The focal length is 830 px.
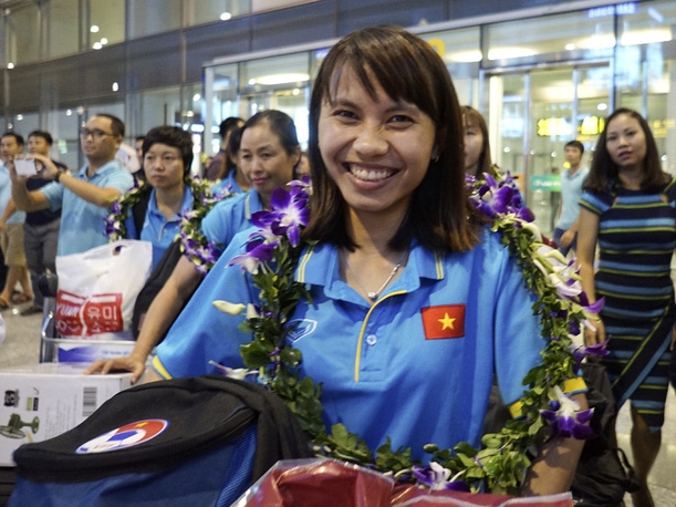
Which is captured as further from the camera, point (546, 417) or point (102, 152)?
point (102, 152)

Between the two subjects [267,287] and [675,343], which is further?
[675,343]

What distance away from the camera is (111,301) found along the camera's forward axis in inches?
130

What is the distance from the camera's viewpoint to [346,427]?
146cm

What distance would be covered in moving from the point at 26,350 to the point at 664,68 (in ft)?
27.9

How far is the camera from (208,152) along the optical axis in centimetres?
1697

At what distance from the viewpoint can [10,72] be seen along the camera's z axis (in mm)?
24190

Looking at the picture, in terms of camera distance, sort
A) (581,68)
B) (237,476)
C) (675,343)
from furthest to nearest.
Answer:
1. (581,68)
2. (675,343)
3. (237,476)

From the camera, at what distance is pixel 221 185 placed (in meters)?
5.26

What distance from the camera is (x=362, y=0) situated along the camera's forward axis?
1492 centimetres

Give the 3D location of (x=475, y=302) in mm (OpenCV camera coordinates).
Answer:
(246, 88, 1486)

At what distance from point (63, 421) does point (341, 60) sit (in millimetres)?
1213

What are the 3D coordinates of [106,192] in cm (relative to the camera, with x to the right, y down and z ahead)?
(-136, -36, 484)

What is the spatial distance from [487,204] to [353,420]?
0.50 meters

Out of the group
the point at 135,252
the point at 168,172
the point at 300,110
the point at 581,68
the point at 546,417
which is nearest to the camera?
the point at 546,417

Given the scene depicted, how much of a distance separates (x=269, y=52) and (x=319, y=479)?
1522 cm

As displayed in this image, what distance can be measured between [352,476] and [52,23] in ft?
76.8

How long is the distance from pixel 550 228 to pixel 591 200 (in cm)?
986

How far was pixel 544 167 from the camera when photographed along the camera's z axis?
12593 millimetres

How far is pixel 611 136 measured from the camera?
3885 millimetres

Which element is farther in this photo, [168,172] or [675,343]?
[168,172]

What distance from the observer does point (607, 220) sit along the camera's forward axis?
375 centimetres

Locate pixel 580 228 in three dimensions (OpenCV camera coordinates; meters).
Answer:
(1.12, -0.12, 3.84)
